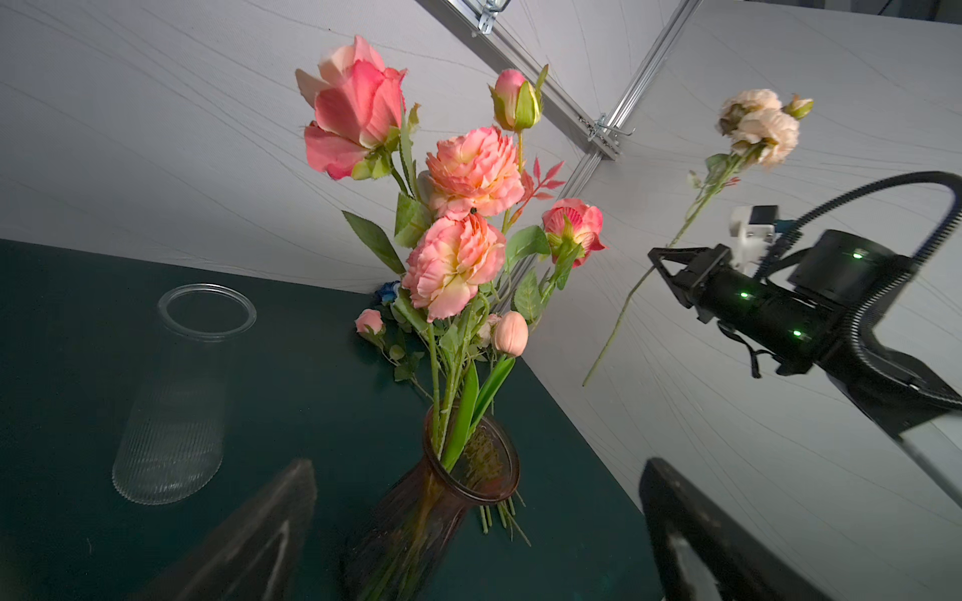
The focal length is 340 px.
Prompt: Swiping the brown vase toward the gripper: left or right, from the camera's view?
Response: right

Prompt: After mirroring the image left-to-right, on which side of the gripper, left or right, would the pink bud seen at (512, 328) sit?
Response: left

